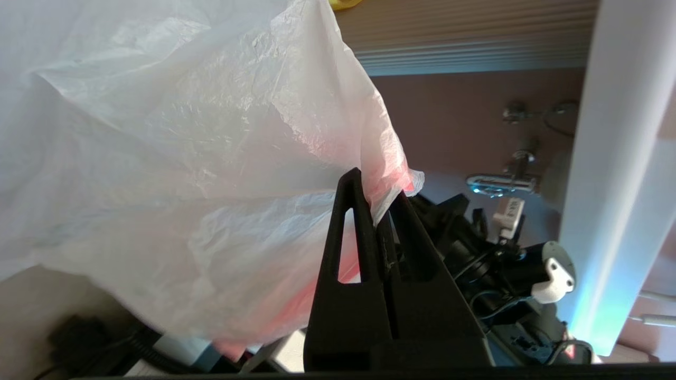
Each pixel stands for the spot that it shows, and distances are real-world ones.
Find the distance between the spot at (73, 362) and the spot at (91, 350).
1.3in
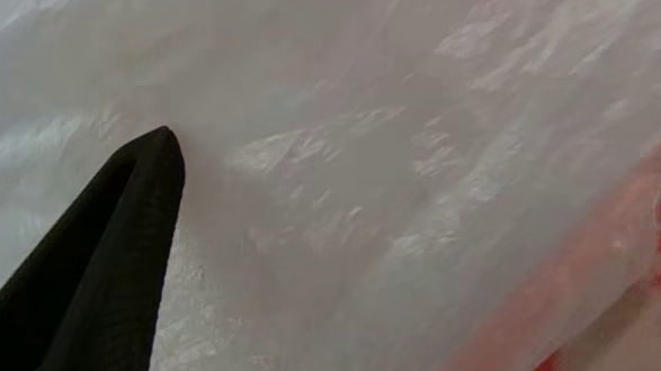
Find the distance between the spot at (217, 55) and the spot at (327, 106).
0.9in
